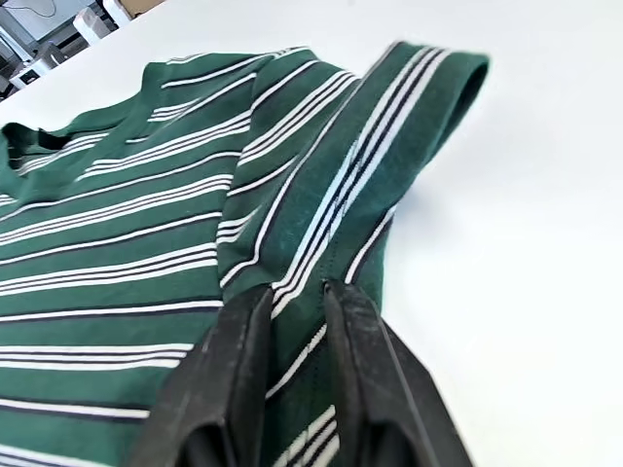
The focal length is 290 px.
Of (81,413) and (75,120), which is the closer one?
(81,413)

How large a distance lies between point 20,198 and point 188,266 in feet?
0.609

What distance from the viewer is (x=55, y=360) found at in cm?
13.3

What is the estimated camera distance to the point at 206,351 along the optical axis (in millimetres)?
65

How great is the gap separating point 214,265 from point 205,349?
0.066 metres

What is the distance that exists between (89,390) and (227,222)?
89mm

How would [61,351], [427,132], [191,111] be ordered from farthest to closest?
[191,111] → [61,351] → [427,132]

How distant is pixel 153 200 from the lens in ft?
0.541

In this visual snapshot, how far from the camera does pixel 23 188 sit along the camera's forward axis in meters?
0.223

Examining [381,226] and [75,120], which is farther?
[75,120]

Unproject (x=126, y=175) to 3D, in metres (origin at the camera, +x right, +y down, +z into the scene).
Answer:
(-0.117, -0.051, 0.189)

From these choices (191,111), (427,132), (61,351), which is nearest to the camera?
(427,132)

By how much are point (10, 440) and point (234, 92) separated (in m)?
0.205

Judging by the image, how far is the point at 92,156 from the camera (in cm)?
22.0

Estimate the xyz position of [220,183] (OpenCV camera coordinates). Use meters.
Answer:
(-0.046, -0.037, 0.153)

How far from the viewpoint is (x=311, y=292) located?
0.101m

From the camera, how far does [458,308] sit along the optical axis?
3.80 inches

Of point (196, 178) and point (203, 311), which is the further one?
point (196, 178)

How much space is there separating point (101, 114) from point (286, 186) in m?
0.229

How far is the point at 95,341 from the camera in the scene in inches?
5.14

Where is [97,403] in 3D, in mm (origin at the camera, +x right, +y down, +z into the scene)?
(-84, 59, 117)

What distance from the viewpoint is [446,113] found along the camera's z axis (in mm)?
95

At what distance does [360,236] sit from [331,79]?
3.64 inches
